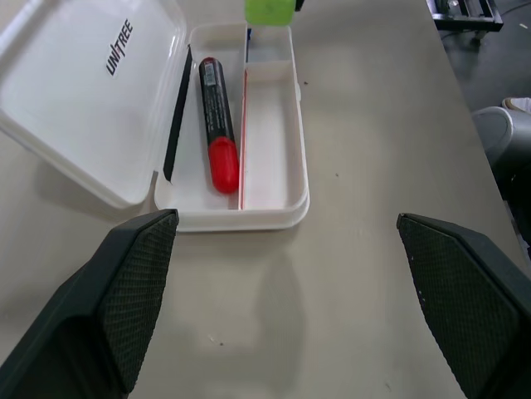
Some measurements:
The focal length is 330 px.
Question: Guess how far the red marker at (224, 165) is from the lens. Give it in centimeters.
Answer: 19.7

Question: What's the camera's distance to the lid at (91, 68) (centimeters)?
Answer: 17.1

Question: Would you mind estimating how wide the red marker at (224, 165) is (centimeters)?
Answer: 1.7

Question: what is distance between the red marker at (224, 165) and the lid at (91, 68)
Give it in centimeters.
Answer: 8.7

